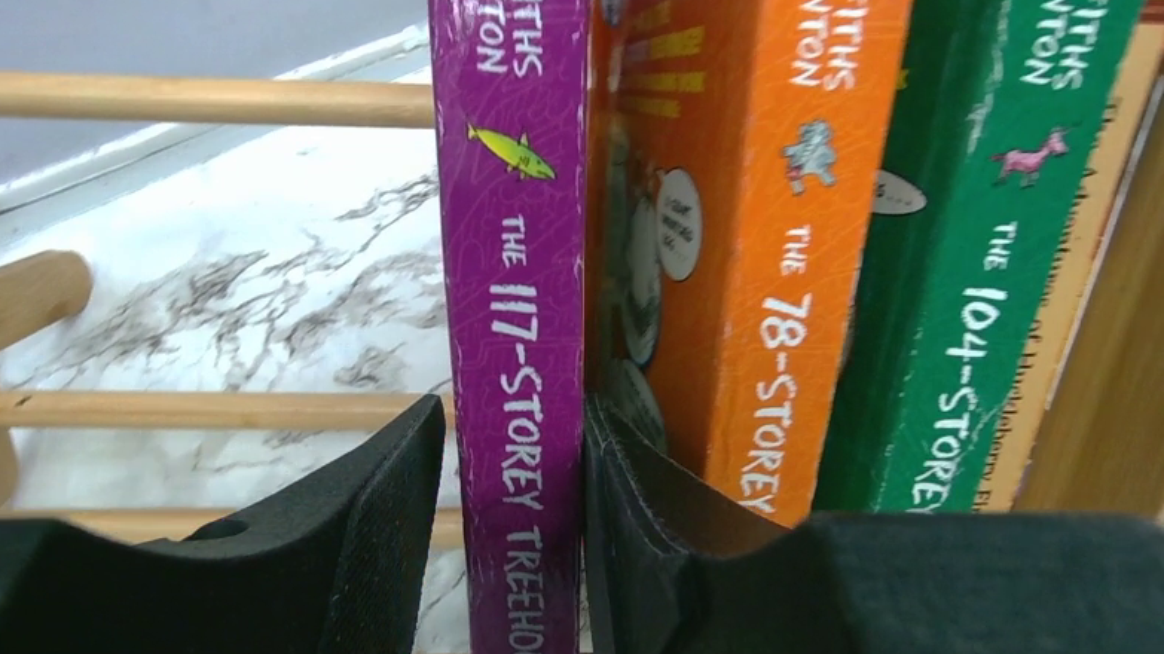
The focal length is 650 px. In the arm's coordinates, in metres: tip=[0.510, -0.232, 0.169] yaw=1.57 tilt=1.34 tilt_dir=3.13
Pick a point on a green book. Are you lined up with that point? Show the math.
Green book: at (1022, 26)
Going straight down, the gripper lands at: (508, 407)
Error right in the image ≈ 0.075 m
Error up in the image ≈ 0.032 m
Image right, in the arm's axes = (cos(yaw), sin(yaw)) = (cos(1.57), sin(1.57)) = (0.001, 1.000)
Image up, in the arm's axes = (-sin(yaw), cos(yaw)) = (-1.000, 0.001)
Move = error right × image right + error up × image up = 0.075 × (0.001, 1.000) + 0.032 × (-1.000, 0.001) = (-0.032, 0.075) m
Target = tip + move = (0.510, -0.232) + (-0.032, 0.075) = (0.478, -0.157) m
Length of the move = √((-0.032)² + 0.075²) = 0.082 m
Lined up (within 0.02 m)? 0.082 ≥ 0.02, so no
